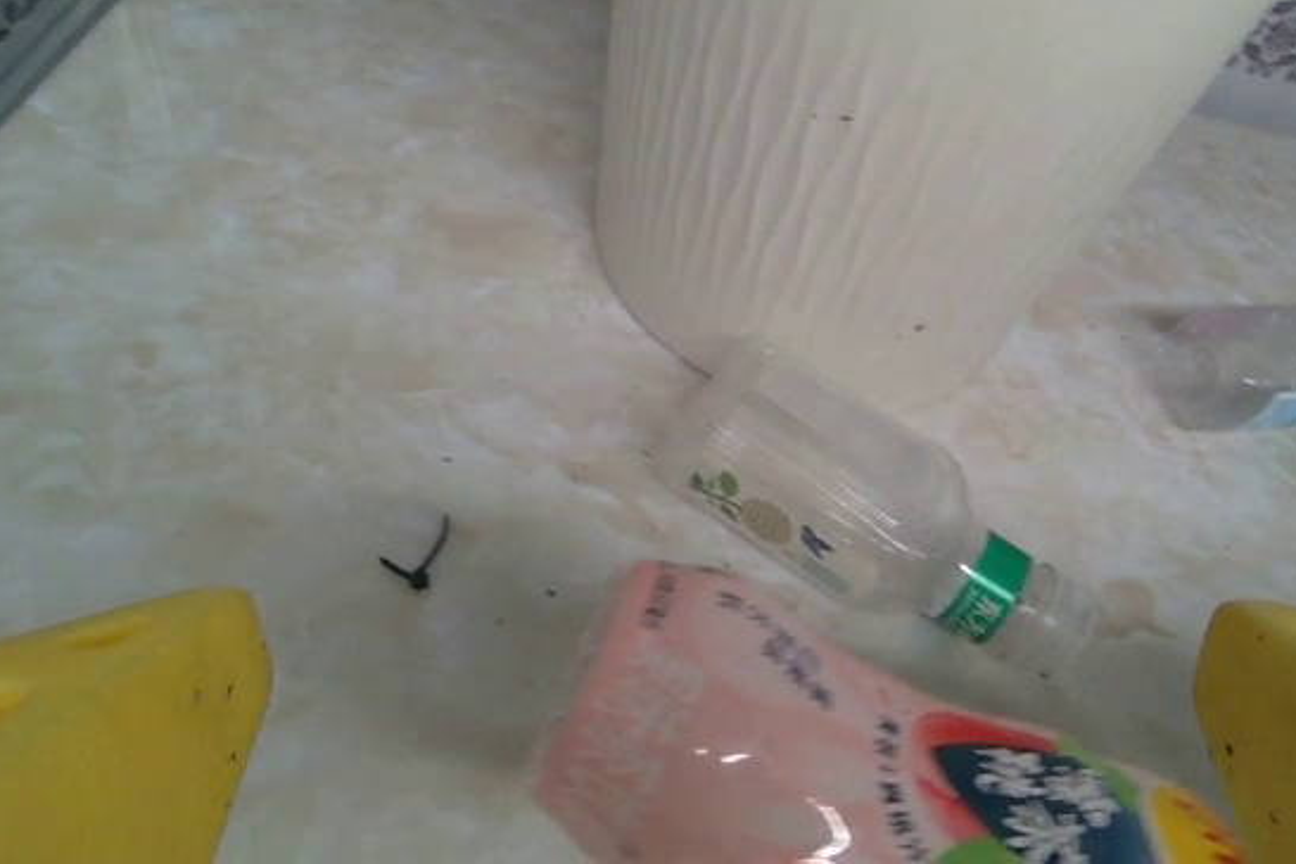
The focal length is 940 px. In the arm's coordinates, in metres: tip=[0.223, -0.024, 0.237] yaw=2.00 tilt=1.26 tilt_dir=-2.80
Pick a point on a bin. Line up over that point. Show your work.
Bin: at (931, 81)
Spot straight below the gripper: below the picture
Error right in the picture ~ 0.072 m
Error up in the picture ~ 0.201 m
Picture right, in the arm's axes = (cos(yaw), sin(yaw)) = (cos(2.00), sin(2.00)) = (-0.416, 0.909)
Picture up, in the arm's axes = (-sin(yaw), cos(yaw)) = (-0.909, -0.416)
Move = error right * picture right + error up * picture up = 0.072 * (-0.416, 0.909) + 0.201 * (-0.909, -0.416) = (-0.213, -0.018) m
New position = tip + move = (0.223, -0.024) + (-0.213, -0.018) = (0.010, -0.042) m
Distance to move = sqrt((-0.213)**2 + (-0.018)**2) = 0.214 m
Lined up already (within 0.02 m)? 0.214 >= 0.02, so no
